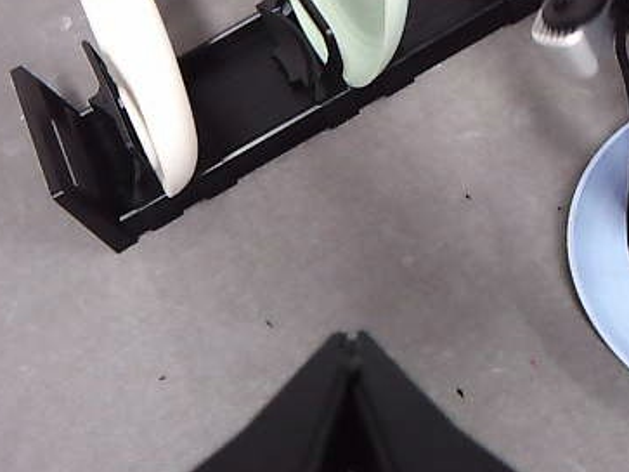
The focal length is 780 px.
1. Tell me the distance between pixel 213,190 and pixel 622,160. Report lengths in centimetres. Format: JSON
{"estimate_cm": 26.1}
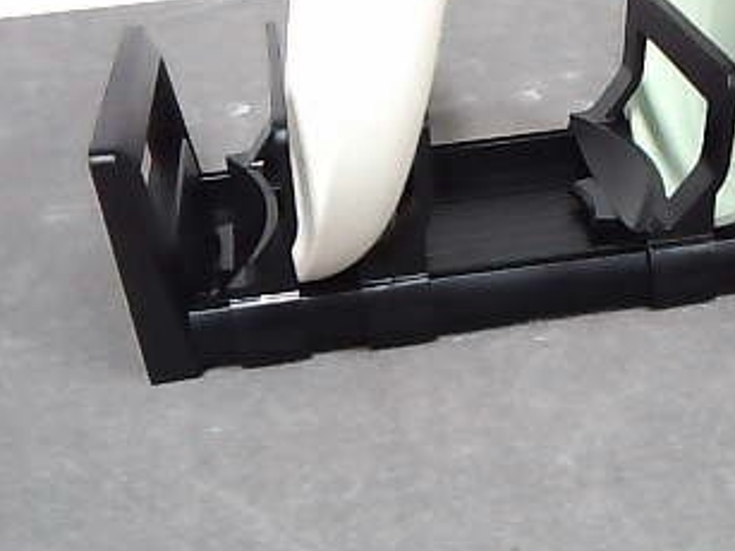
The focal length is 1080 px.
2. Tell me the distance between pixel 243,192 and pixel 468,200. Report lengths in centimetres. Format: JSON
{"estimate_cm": 8.9}
